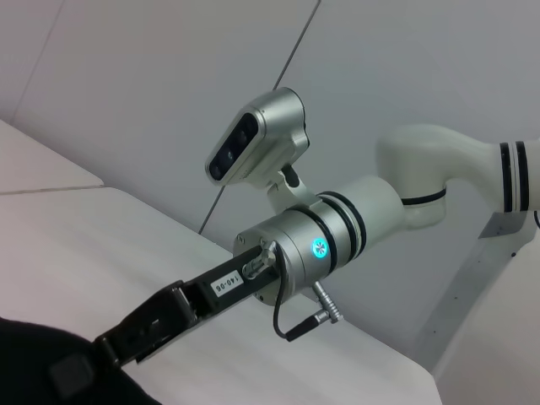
Of point column 143, row 317 and point column 114, row 278, the one with the larger depth is point column 114, row 278.
The estimated depth of point column 78, row 28 from the camera is 864 mm.
The depth of point column 410, row 18 is 776 mm.
Measured in 3D, the distance from point column 78, row 28 to point column 26, row 74 is 121 mm.
The estimated depth of point column 238, row 366 from the camera is 489 mm.
